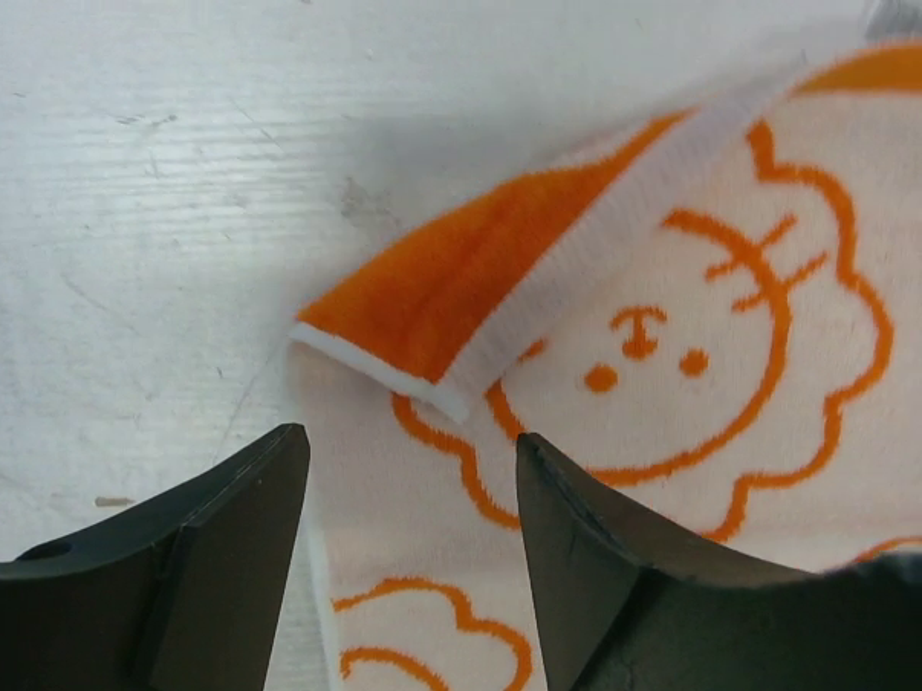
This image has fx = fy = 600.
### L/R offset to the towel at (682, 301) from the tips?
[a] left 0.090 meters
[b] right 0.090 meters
b

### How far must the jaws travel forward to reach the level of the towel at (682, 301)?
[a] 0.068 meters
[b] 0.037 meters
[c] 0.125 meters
a

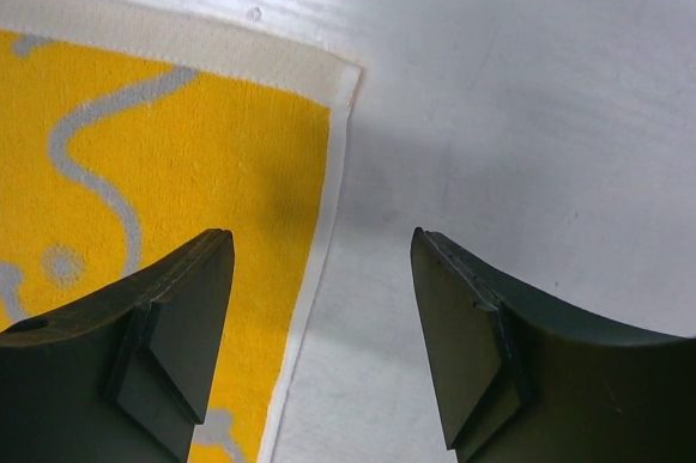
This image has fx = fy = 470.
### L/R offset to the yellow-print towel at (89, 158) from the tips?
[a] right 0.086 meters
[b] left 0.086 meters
b

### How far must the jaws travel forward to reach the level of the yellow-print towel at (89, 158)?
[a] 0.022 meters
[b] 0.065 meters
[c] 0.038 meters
c

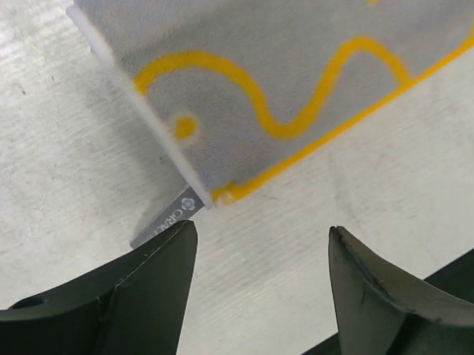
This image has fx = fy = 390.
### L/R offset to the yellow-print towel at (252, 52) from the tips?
Left 0.008 meters.

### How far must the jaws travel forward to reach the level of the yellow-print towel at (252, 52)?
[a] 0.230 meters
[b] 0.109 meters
b

